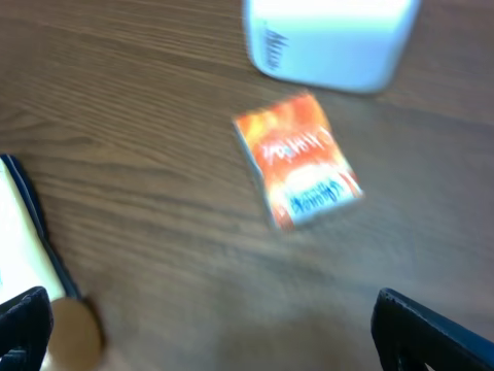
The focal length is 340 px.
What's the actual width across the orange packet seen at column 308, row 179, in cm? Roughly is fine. 5 cm
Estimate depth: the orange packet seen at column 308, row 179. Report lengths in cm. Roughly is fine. 19 cm
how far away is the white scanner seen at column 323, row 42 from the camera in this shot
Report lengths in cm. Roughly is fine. 20 cm
